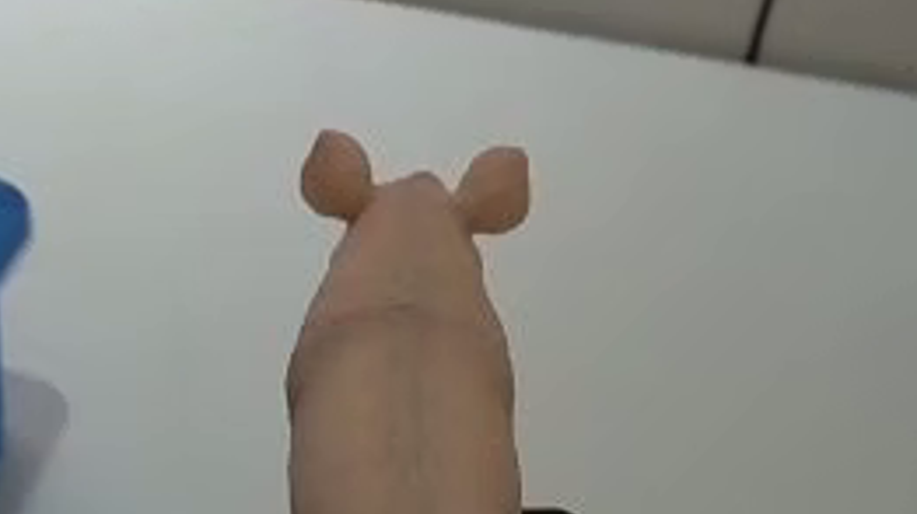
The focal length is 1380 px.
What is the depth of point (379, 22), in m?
0.554
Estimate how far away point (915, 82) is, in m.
0.559
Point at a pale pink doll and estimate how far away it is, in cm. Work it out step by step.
Pixel: (397, 428)
Edge pixels: (289, 481), (519, 495)
Apparent size = √((519 - 289)² + (495 - 481)²) = 230 px
Actual size ≈ 2.7 cm
Distance from the camera = focal length · actual size / apparent size = 1380 · 2.7 / 230 = 16.2 cm
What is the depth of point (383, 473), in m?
0.159
